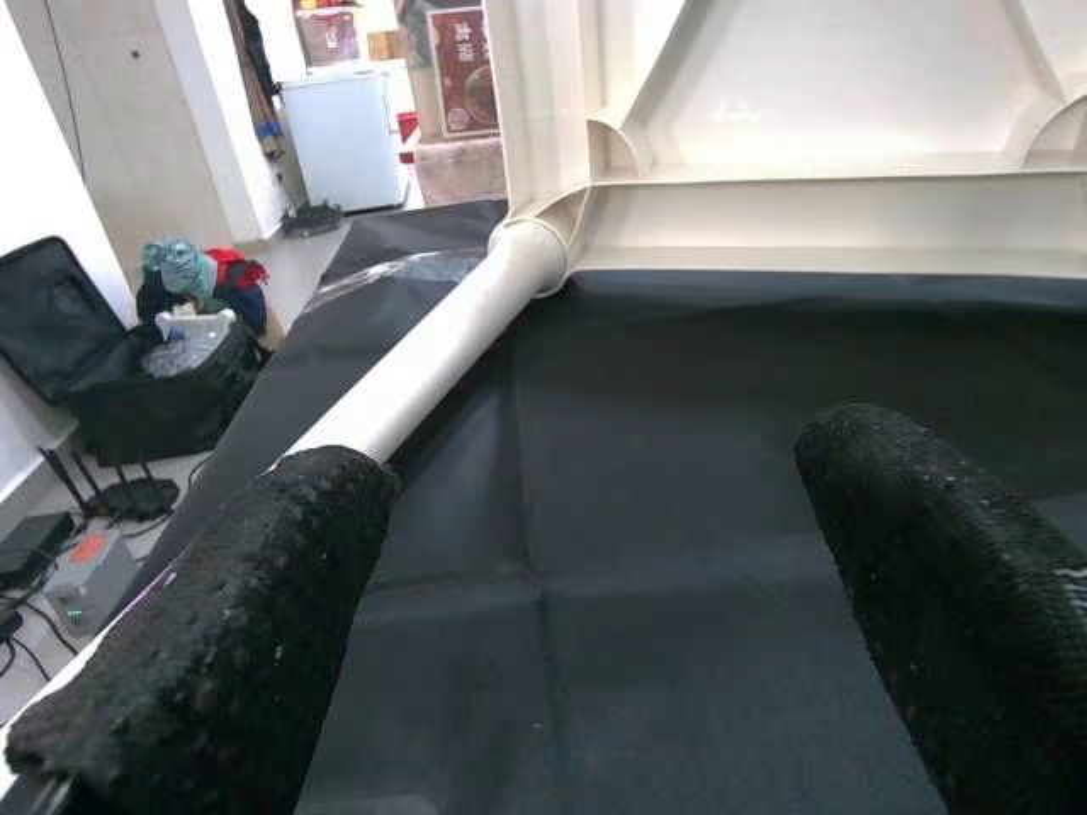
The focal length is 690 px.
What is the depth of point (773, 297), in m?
0.400
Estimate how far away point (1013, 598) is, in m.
0.061
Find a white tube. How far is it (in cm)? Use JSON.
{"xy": [405, 386], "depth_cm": 30.5}
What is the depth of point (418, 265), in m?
0.512
